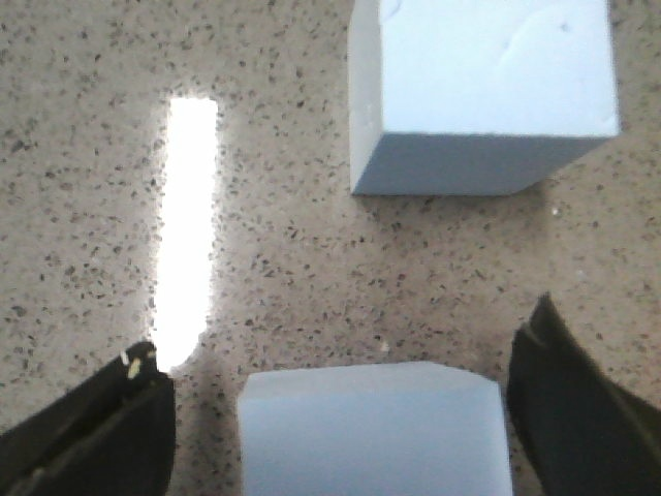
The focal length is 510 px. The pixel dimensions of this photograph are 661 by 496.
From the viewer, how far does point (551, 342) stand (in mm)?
106

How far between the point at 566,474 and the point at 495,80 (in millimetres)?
87

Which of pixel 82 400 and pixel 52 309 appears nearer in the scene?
pixel 82 400

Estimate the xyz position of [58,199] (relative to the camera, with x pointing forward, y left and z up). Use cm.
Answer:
(16.7, 8.7, 1.2)

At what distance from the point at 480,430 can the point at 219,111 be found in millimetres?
129

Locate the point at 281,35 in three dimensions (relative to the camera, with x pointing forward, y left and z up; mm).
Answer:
(183, 16, 72)

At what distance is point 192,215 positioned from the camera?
0.561ft

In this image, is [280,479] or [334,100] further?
[334,100]

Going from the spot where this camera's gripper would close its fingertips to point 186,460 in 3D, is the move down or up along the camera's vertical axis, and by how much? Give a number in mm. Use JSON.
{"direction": "down", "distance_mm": 38}

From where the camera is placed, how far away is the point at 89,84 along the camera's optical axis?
17.3 cm

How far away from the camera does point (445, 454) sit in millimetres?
112

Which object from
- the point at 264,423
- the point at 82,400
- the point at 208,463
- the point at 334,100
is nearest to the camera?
the point at 82,400

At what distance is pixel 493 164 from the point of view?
144 mm

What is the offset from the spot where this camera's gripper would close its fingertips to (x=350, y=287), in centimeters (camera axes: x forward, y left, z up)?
(5.7, -0.5, 1.4)

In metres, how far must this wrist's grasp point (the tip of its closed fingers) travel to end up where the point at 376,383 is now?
0.01

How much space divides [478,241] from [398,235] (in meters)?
0.03

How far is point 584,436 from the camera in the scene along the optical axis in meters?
0.09

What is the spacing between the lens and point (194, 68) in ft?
0.58

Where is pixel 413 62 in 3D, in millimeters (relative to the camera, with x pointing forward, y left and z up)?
(123, -21, 42)

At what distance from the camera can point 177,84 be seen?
176 mm

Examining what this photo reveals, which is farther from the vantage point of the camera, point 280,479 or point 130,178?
point 130,178

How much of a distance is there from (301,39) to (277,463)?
140 mm

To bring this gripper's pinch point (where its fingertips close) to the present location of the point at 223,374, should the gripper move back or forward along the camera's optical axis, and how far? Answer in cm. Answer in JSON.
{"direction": "forward", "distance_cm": 4.9}

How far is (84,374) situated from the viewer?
0.16 m

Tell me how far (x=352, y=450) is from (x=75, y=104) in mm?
141

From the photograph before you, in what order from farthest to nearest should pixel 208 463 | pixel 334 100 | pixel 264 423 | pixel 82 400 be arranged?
pixel 334 100 → pixel 208 463 → pixel 264 423 → pixel 82 400
